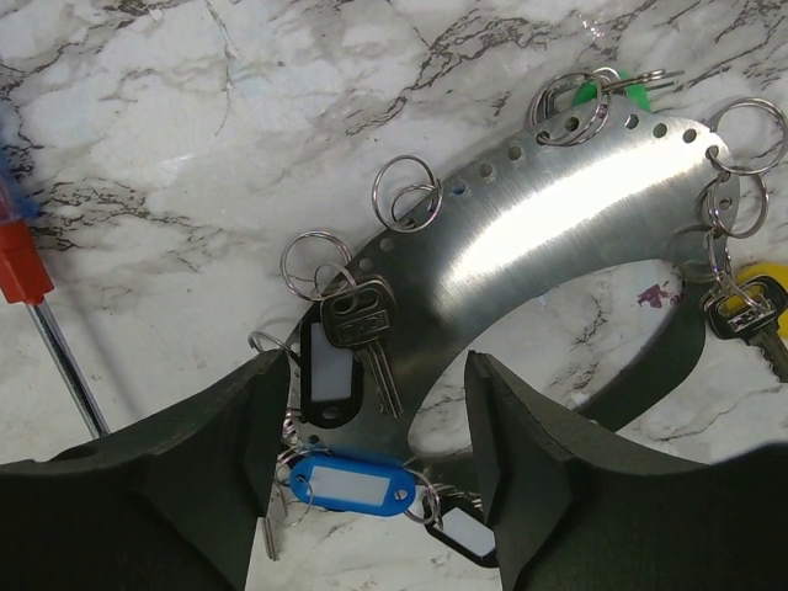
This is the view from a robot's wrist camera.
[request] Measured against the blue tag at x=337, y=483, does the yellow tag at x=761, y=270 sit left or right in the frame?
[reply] right
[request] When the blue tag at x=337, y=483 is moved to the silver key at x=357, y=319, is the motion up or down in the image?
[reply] up
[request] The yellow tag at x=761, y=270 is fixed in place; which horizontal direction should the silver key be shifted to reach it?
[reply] right
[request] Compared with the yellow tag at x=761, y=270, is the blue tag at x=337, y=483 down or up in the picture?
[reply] down
